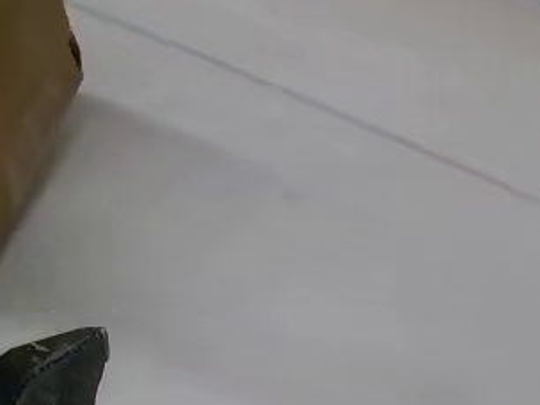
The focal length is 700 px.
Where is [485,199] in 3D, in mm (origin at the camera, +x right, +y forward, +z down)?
(82, 268, -1)

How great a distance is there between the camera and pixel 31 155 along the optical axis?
237 millimetres

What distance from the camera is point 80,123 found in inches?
10.37

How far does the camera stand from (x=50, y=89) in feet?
0.795

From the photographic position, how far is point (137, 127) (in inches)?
10.48

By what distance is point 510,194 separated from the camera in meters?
0.272

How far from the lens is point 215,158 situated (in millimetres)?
261

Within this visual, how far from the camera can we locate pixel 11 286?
0.694 feet

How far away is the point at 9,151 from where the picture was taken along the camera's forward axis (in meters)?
0.221

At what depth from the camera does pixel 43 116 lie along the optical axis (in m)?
0.240

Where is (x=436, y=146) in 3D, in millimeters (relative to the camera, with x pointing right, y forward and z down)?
(66, 285, -22)

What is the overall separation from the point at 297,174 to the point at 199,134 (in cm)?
4.0

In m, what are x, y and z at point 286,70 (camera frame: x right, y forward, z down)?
(0.007, 0.302, -0.055)
